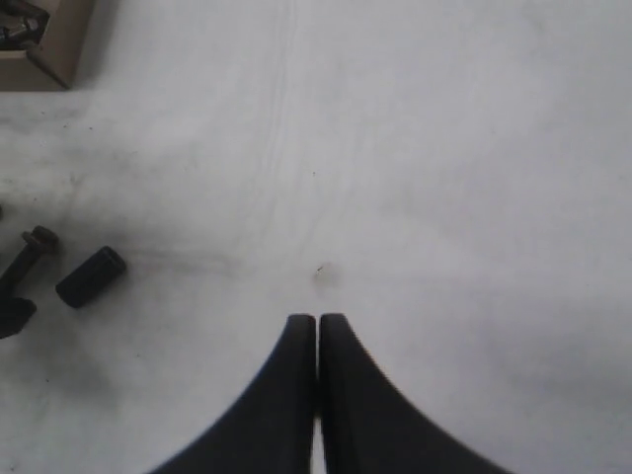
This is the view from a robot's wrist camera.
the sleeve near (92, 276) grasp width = 1.9 cm
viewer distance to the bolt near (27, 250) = 28.2 cm
